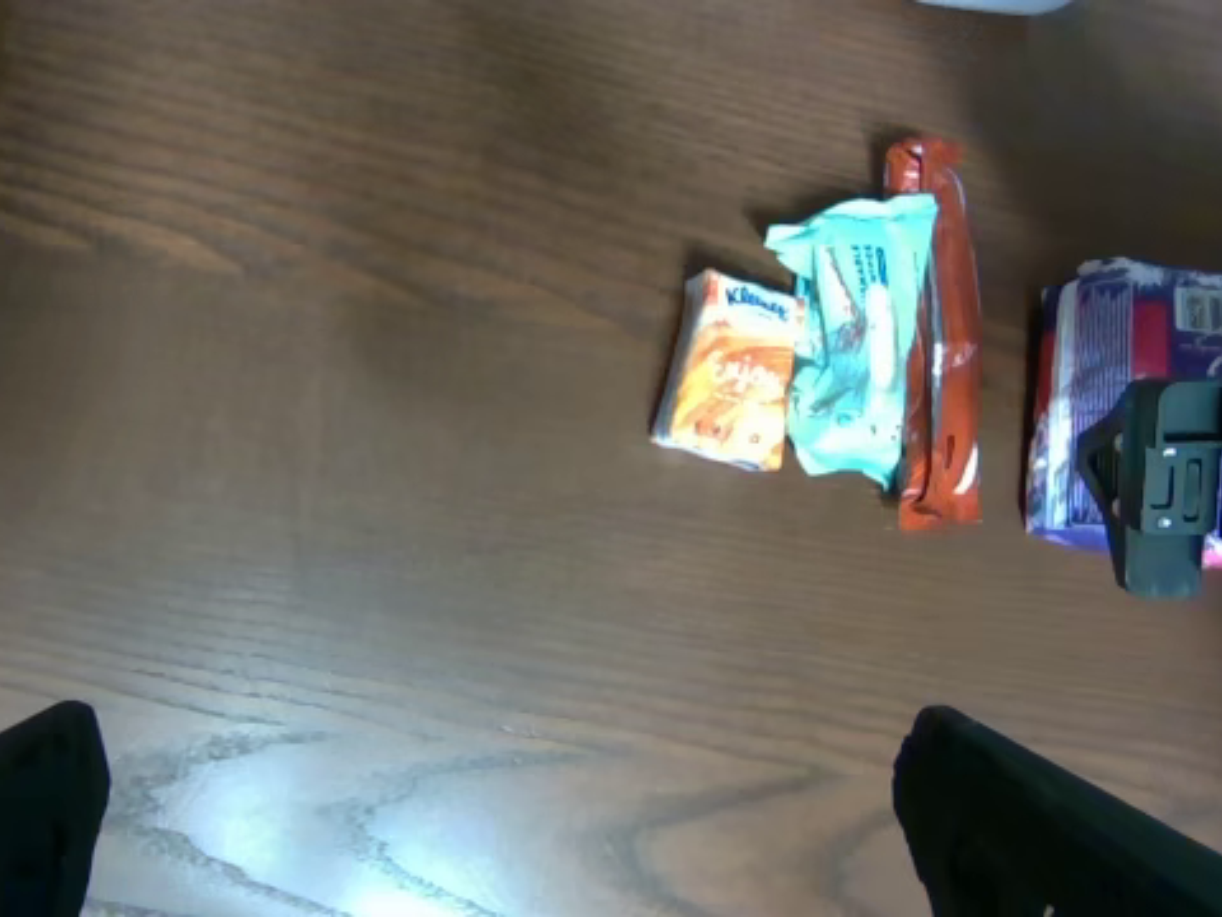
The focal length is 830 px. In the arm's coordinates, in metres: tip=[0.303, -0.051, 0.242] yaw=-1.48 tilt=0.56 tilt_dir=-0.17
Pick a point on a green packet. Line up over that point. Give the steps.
Green packet: at (854, 253)
Going straight down, the gripper lands at: (398, 592)
Gap right in the image ≈ 0.179 m
Gap up in the image ≈ 0.140 m
Image right, in the arm's axes = (cos(yaw), sin(yaw)) = (cos(-1.48), sin(-1.48)) = (0.091, -0.996)
Image up, in the arm's axes = (-sin(yaw), cos(yaw)) = (0.996, 0.091)
Move = gap right * image right + gap up * image up = 0.179 * (0.091, -0.996) + 0.140 * (0.996, 0.091) = (0.156, -0.166) m
Goal = tip + move = (0.303, -0.051) + (0.156, -0.166) = (0.459, -0.217) m
Length of the move = sqrt(0.156^2 + (-0.166)^2) = 0.228 m
Lined up before the move (within 0.02 m)? 0.228 >= 0.02, so no
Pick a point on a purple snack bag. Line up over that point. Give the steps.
Purple snack bag: at (1141, 319)
Going straight down, the gripper lands at: (398, 592)
Gap right in the image ≈ 0.304 m
Gap up in the image ≈ 0.116 m
Image right, in the arm's axes = (cos(yaw), sin(yaw)) = (cos(-1.48), sin(-1.48)) = (0.091, -0.996)
Image up, in the arm's axes = (-sin(yaw), cos(yaw)) = (0.996, 0.091)
Move = gap right * image right + gap up * image up = 0.304 * (0.091, -0.996) + 0.116 * (0.996, 0.091) = (0.143, -0.292) m
Goal = tip + move = (0.303, -0.051) + (0.143, -0.292) = (0.446, -0.343) m
Length of the move = sqrt(0.143^2 + (-0.292)^2) = 0.325 m
Lined up before the move (within 0.02 m)? 0.325 >= 0.02, so no
